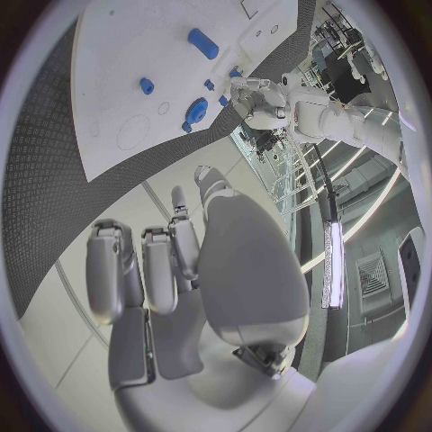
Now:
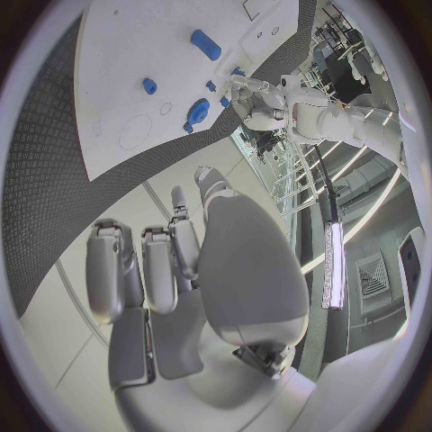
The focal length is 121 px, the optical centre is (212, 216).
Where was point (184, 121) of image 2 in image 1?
[183, 121]
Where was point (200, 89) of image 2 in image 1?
[198, 88]
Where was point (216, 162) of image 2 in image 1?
[216, 161]
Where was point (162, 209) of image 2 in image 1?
[162, 209]
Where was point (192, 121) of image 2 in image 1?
[190, 121]
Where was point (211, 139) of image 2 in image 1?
[211, 138]
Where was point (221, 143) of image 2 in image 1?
[221, 142]
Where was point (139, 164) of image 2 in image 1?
[138, 164]
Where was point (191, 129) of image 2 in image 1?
[189, 128]
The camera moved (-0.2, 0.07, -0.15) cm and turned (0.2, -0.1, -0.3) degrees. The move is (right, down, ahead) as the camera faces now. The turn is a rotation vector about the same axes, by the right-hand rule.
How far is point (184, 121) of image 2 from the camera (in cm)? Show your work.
Match in image 1: (183, 121)
Lens distortion: too large to triangulate
Depth ≈ 25.9 cm
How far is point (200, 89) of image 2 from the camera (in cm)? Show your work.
Match in image 1: (198, 88)
Lens distortion: small
Without the rotation = (198, 88) rotated by (-0.2, 0.1, 0.3) degrees = (199, 89)
Shift in x = 199 − 200 = -1 px, too small to triangulate
Depth ≈ 19.4 cm
